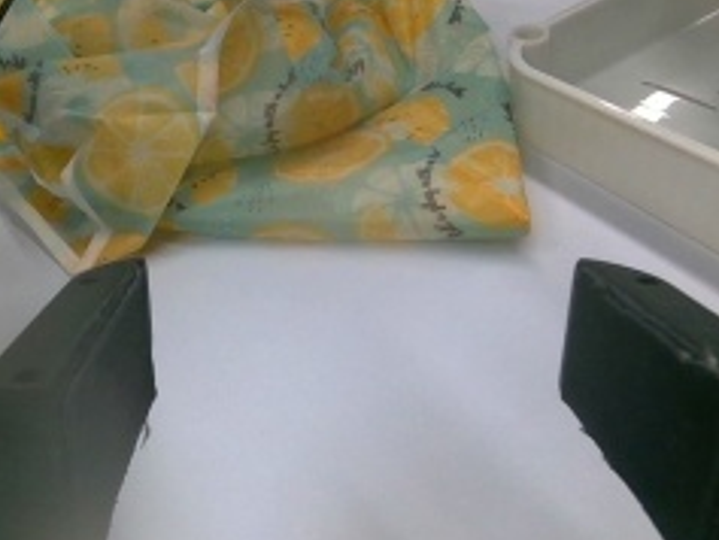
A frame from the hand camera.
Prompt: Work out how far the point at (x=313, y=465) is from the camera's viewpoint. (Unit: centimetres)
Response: Maybe 19.3 centimetres.

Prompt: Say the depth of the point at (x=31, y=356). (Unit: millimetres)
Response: Maybe 71 millimetres.

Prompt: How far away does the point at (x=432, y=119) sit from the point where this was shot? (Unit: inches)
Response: Depth: 10.9 inches.

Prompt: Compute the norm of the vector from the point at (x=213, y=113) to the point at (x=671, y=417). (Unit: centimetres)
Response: The distance is about 21.7 centimetres.

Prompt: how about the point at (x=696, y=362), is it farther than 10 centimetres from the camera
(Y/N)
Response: N

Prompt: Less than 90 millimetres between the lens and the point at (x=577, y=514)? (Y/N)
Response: N

